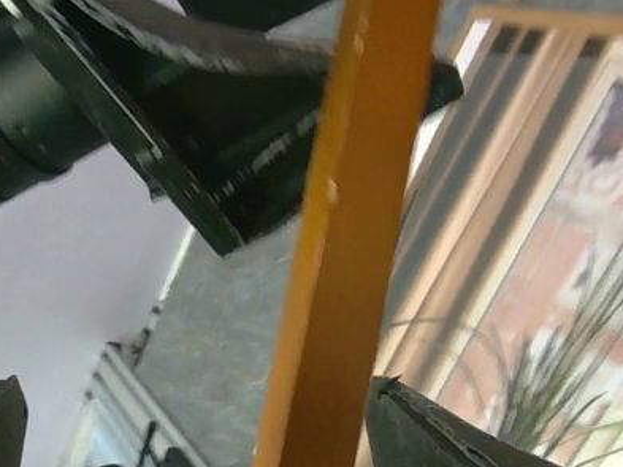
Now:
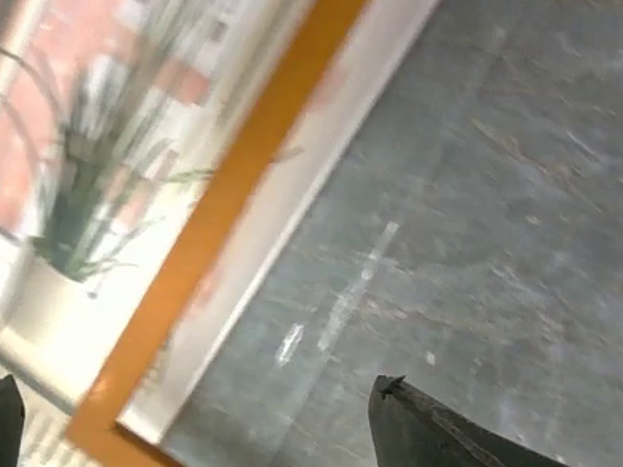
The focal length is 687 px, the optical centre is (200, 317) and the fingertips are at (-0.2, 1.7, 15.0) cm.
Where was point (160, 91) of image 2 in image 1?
[594, 353]
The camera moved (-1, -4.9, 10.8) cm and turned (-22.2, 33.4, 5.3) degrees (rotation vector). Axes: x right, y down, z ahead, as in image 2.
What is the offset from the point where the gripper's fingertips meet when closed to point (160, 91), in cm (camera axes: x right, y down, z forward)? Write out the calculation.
In image 1: (594, 353)
Lens distortion: small, but there's too little parallax to triangulate reliably
Depth ≈ 33.2 cm
Right of the camera = (x − centre x) × depth ÷ focal length = (160 − 200) × 33.2 ÷ 687 = -1.9 cm
Down from the camera = (y − centre y) × depth ÷ focal length = (91 − 317) × 33.2 ÷ 687 = -10.9 cm
Offset = (right, down, depth) − fingertips = (-1.9, -10.9, 33.2) − (-0.2, 1.7, 15.0) = (-1.7, -12.6, 18.2) cm
Would the fingertips close on that exact spot? no
